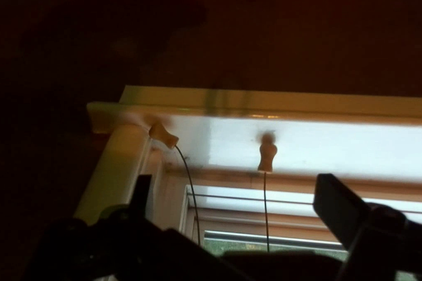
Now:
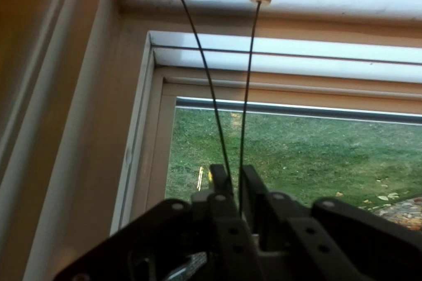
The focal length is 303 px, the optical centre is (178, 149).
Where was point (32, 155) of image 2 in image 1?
hidden
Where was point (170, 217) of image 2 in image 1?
on the gripper
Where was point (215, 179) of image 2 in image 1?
on the gripper
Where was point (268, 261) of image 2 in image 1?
on the gripper
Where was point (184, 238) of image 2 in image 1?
on the gripper
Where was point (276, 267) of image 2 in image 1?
on the gripper
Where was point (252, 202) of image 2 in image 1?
on the gripper
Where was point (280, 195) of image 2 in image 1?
on the gripper
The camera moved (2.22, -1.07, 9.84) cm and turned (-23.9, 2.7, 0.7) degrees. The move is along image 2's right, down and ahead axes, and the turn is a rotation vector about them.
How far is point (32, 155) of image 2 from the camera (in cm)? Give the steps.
In image 1: hidden, so can't triangulate
Depth by eye ~ 16.9 cm
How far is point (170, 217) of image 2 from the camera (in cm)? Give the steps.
In image 1: it moves with the camera, so can't triangulate
Depth by eye ~ 11.2 cm
